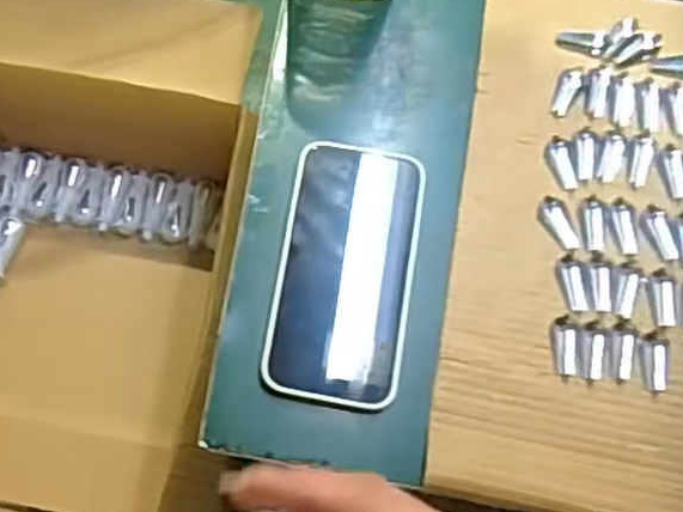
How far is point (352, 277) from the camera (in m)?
0.504
